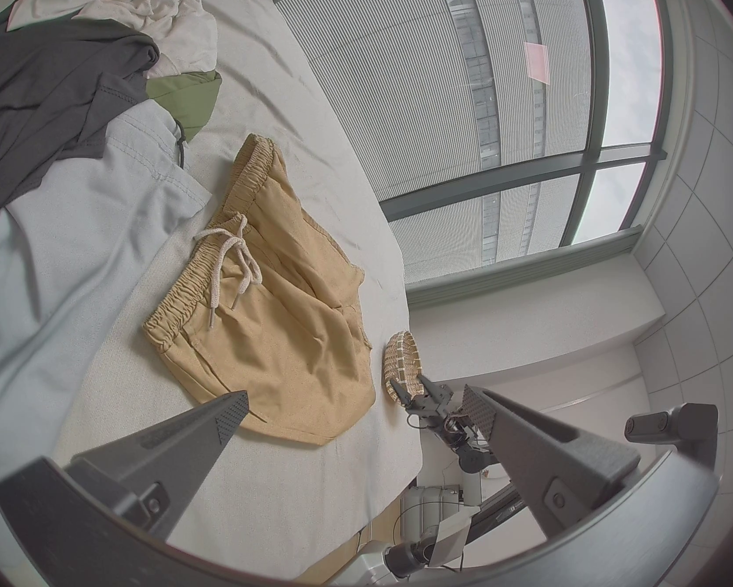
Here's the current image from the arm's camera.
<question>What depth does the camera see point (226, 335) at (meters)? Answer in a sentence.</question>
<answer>The depth of point (226, 335) is 0.211 m.</answer>
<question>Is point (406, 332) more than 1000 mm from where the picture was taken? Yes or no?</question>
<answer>no</answer>
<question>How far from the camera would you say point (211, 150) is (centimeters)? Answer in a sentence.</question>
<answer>The distance from the camera to point (211, 150) is 22.3 cm.</answer>
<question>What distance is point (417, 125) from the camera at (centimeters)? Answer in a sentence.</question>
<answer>From the lens, point (417, 125) is about 105.9 cm away.</answer>
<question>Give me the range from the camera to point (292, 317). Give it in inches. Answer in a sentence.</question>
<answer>The range from the camera to point (292, 317) is 12.5 in.</answer>
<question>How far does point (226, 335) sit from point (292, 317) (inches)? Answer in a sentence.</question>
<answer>The 3D distance between point (292, 317) and point (226, 335) comes to 4.5 in.</answer>
